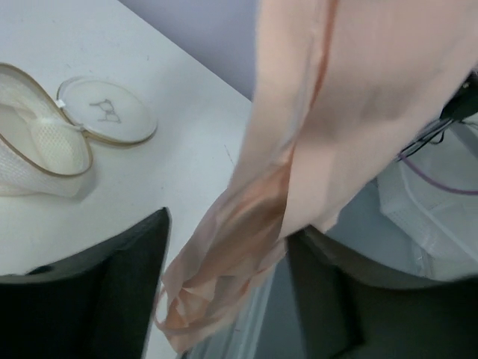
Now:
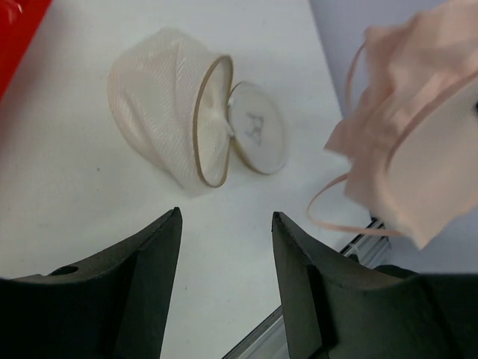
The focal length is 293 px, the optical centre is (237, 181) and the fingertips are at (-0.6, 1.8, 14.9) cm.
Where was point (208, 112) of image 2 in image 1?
[36, 123]
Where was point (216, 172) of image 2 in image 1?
[80, 164]
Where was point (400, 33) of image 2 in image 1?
out of view
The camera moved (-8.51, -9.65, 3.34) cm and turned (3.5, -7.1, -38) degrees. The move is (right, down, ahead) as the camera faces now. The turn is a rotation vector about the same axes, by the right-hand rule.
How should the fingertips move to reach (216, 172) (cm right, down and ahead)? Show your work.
Same point in image 1: (80, 164)
Lens distortion: small
Without the rotation = (80, 164) rotated by (-3.5, 7.1, 38) degrees = (158, 105)
Parallax in y = 105 - 172 = -67 px
Pixels from centre = 105 - 181 = -76 px
Depth = (focal length * move down - pixels from centre * move ahead) / parallax = (293 * (-9.65) - (-76) * 3.34) / (-67) = (-2827.45 - (-253.84)) / (-67) = -2573.61 / (-67) = 38.4 cm
Right of the camera = (x - centre x) * depth / focal length = (216 - 237) * 38.4 / 293 = -2.8 cm
Down from the camera = (y - centre y) * depth / focal length = (172 - 181) * 38.4 / 293 = -1.2 cm
Offset = (right, down, depth) - fingertips = (-2.8, -1.2, 38.4) - (-0.6, 1.8, 14.9) = (-2.2, -3.0, 23.5) cm
Would the fingertips close on that exact spot? no
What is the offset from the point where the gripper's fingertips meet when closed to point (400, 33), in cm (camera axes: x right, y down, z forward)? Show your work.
Same point in image 1: out of view, so can't triangulate
Depth by eye: about 14.7 cm
Right of the camera = (x - centre x) * depth / focal length = (400 - 237) * 14.7 / 293 = 8.2 cm
Down from the camera = (y - centre y) * depth / focal length = (33 - 181) * 14.7 / 293 = -7.4 cm
Offset = (right, down, depth) - fingertips = (8.2, -7.4, 14.7) - (-0.6, 1.8, 14.9) = (8.8, -9.2, -0.2) cm
Would the fingertips close on that exact spot? no
